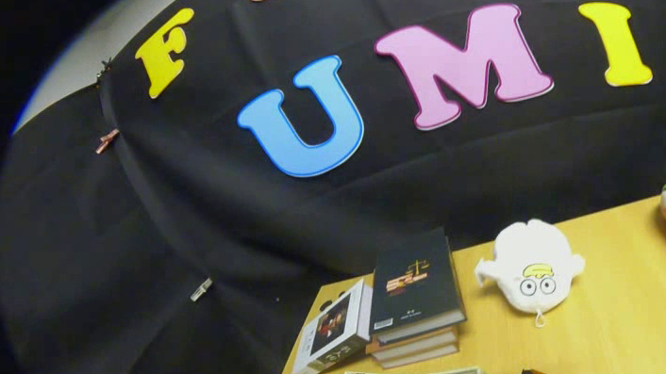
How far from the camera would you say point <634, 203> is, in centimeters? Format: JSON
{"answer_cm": 49.1}
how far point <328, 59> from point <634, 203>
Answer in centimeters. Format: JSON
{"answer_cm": 85.9}
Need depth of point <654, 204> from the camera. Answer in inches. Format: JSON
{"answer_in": 17.2}
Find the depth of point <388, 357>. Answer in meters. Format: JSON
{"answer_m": 0.451}
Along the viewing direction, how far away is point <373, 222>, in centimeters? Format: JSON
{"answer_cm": 84.0}
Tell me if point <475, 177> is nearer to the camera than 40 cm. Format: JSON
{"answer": false}
